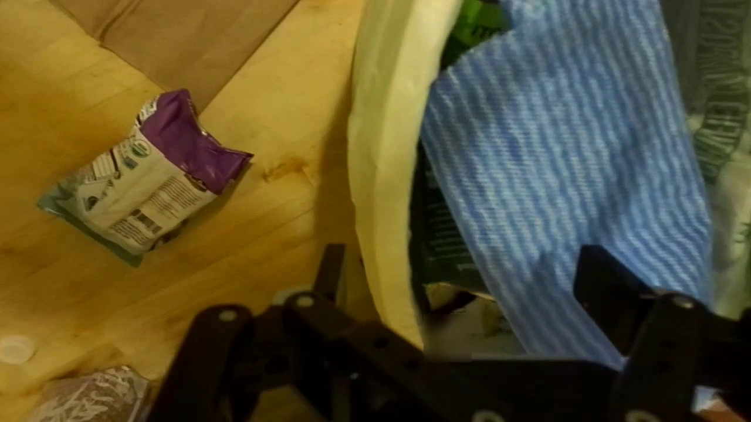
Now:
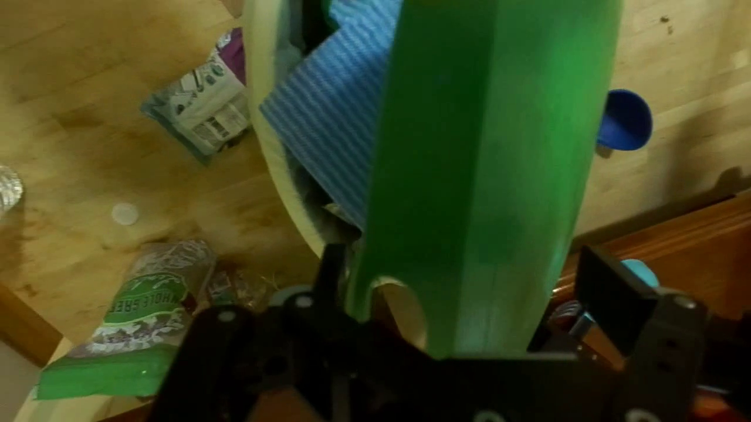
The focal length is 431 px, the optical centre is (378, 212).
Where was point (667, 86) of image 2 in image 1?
hidden
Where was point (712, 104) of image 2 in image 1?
hidden
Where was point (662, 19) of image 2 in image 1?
hidden
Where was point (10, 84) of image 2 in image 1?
out of view
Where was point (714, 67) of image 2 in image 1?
hidden
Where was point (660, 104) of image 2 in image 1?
hidden
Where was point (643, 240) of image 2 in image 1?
hidden
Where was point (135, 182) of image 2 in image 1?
[24, 308]
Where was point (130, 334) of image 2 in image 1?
out of view
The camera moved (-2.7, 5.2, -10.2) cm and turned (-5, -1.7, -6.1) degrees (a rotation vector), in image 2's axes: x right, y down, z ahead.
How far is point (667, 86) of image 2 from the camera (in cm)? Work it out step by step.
In image 1: hidden, so can't triangulate
Depth ≈ 52.8 cm
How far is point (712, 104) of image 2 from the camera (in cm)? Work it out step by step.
In image 1: hidden, so can't triangulate
Depth ≈ 55.0 cm
